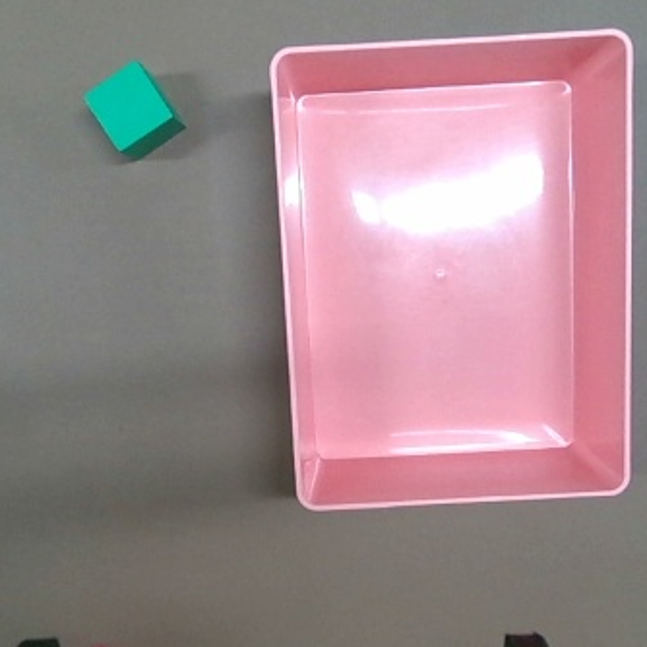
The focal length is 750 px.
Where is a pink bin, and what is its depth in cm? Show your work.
Location: (595, 274)
Endpoints: (449, 41), (474, 500)
Size in pixels = sqrt((474 - 449)^2 + (500 - 41)^2) = 460 px
Real size ≈ 32.6 cm
Distance = focal length * real size / size in pixels = 750 * 32.6 / 460 = 53.2 cm
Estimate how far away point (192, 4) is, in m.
0.581
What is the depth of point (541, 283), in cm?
61.3
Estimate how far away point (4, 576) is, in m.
0.661
